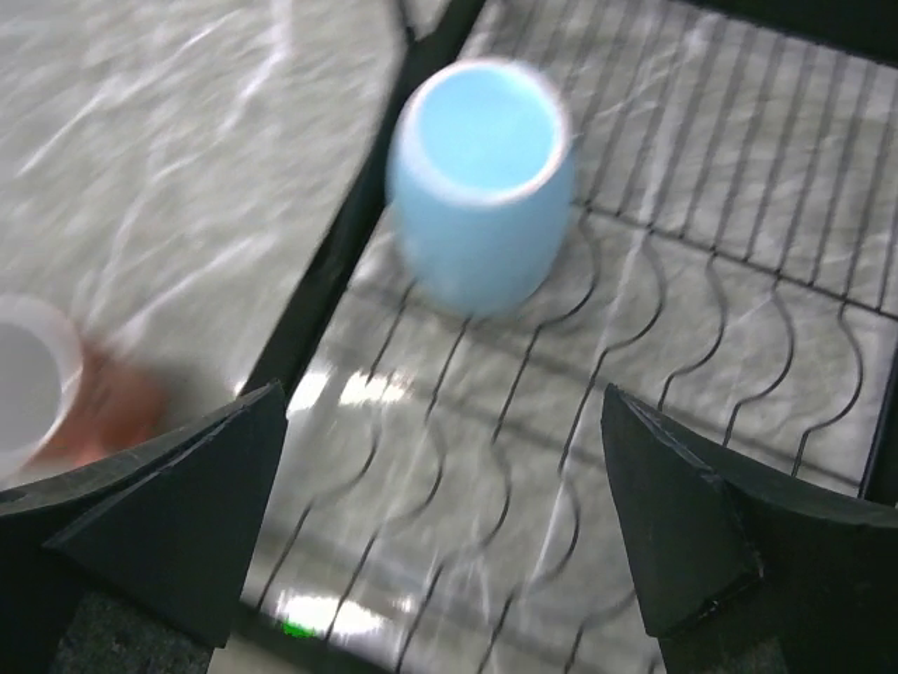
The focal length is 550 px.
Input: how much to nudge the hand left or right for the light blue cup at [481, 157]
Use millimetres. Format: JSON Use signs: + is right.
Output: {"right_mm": 12}
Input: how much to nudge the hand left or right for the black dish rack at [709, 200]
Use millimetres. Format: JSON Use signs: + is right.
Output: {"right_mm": 150}
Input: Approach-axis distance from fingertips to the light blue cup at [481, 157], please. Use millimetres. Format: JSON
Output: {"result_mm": 87}
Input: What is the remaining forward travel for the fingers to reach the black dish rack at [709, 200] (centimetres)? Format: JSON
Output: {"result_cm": 18.7}
